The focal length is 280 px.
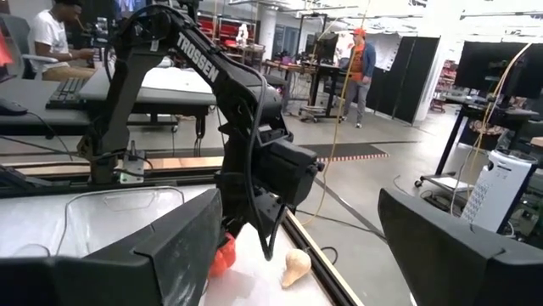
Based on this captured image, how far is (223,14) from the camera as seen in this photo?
17.239ft

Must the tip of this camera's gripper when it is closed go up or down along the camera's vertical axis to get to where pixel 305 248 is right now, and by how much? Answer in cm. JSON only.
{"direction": "down", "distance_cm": 17.2}

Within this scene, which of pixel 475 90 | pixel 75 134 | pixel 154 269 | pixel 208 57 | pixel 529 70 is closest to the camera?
pixel 154 269

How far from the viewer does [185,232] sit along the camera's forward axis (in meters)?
0.075

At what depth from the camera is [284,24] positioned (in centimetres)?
547.6

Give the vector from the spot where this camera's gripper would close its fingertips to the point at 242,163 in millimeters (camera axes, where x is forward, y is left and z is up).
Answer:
(278, 53, 5)

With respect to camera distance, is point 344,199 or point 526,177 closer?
point 526,177

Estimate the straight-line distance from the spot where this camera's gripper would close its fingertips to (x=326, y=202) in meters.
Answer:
2.672

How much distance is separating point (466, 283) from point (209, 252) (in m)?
0.073

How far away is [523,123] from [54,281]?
349.0 centimetres

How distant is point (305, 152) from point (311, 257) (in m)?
0.267

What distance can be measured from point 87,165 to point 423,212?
84.6cm

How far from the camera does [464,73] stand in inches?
118.25

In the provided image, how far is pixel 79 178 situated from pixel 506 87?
3.263 metres

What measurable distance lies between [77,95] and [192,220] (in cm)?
118.9

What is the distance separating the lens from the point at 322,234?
7.303 feet

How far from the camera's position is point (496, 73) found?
267.3cm

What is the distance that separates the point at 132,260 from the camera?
0.056 meters

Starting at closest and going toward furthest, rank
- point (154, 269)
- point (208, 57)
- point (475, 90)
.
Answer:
point (154, 269), point (208, 57), point (475, 90)

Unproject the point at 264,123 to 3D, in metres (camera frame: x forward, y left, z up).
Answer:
(0.387, 0.011, 0.042)

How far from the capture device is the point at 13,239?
483 mm

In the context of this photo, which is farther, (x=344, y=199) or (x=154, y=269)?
(x=344, y=199)

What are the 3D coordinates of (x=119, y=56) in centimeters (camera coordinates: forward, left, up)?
(48.6, 27.2, 17.2)

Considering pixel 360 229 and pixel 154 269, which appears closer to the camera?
pixel 154 269

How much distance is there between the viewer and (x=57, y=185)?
625 mm

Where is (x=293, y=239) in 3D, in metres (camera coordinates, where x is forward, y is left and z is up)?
(0.601, -0.047, -0.185)

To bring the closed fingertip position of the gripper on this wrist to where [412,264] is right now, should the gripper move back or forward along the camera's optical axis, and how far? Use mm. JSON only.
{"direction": "back", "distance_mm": 24}
